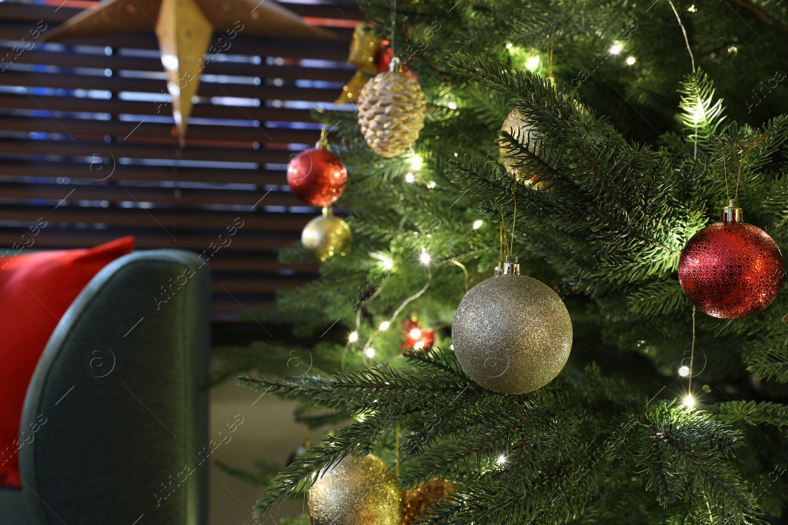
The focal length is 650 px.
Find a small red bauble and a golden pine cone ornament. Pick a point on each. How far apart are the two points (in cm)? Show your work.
Small red bauble: pixel (731, 267), depth ≈ 40.0 cm
Golden pine cone ornament: pixel (391, 112), depth ≈ 59.7 cm
Difference in the image plane ≈ 25.1 cm
Depth difference = 59.7 - 40.0 = 19.7 cm
Distance = √(difference in the image plane² + depth difference²) = √(25.1² + 19.7²) = 31.9 cm
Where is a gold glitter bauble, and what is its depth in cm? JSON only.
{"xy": [511, 334], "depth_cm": 41.1}
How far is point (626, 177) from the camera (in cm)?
40.2
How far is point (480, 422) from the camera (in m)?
0.428
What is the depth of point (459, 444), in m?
0.417
